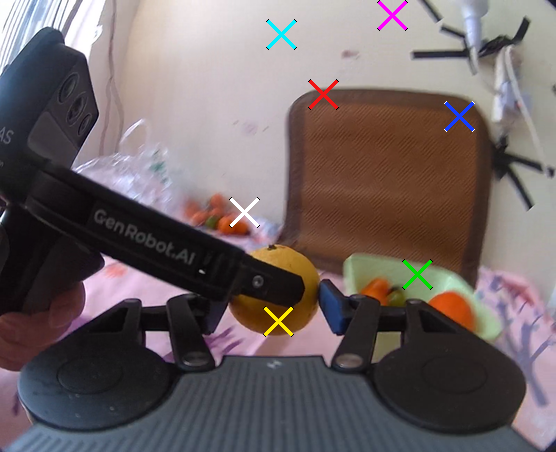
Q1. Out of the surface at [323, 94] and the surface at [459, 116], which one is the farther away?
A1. surface at [323, 94]

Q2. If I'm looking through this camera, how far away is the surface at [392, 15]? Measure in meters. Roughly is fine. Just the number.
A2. 0.34

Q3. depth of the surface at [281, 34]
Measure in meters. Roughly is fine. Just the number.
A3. 0.45

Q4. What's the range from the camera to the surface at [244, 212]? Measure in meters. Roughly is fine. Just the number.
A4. 0.58

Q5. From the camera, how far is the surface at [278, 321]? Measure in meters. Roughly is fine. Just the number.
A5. 0.12

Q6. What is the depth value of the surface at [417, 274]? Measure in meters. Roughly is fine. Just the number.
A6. 0.32

